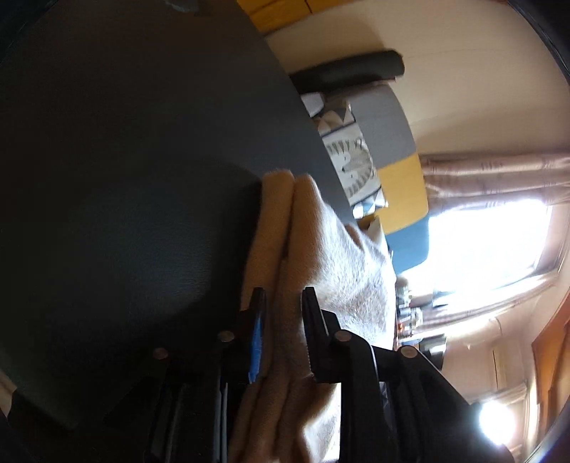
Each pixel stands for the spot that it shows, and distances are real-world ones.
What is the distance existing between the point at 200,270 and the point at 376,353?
0.099 metres

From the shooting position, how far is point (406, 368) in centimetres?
5.8

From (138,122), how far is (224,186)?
3.02 inches

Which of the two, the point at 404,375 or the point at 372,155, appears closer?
the point at 404,375

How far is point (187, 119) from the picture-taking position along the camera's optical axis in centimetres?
13.0

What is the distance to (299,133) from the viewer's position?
12.81 inches

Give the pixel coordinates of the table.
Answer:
[124,178]

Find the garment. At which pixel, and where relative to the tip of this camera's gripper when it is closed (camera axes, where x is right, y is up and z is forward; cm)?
[285, 256], offset (0.3, 2.3, 0.9)

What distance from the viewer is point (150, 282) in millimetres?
90

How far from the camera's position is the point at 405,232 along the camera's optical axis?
1.105 meters

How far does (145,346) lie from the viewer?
77 mm

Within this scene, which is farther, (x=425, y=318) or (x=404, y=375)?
(x=425, y=318)

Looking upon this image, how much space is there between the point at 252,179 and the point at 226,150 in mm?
35

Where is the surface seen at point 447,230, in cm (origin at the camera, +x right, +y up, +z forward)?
(114.0, 5.1, 118.7)

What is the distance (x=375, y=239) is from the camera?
101.0 centimetres

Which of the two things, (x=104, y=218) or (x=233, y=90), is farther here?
(x=233, y=90)

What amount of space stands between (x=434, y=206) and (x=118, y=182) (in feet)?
4.698

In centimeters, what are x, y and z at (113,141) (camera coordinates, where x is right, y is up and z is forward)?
(-8.6, 5.0, 8.1)

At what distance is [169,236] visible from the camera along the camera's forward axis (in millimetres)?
105
